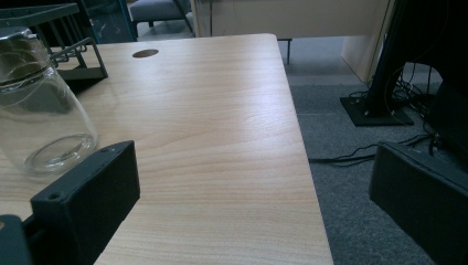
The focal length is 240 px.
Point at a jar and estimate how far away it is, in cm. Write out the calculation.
Position in the image: (48, 130)
Opposite edges: (48, 56), (48, 175)
Size in the image = 175 − 56 = 119 px
Actual size ≈ 9.5 cm
Distance = focal length × actual size ÷ size in the image = 240 × 9.5 ÷ 119 = 19.2 cm
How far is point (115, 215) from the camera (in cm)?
7.5
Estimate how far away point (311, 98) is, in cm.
154.5
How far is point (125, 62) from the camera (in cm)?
42.4
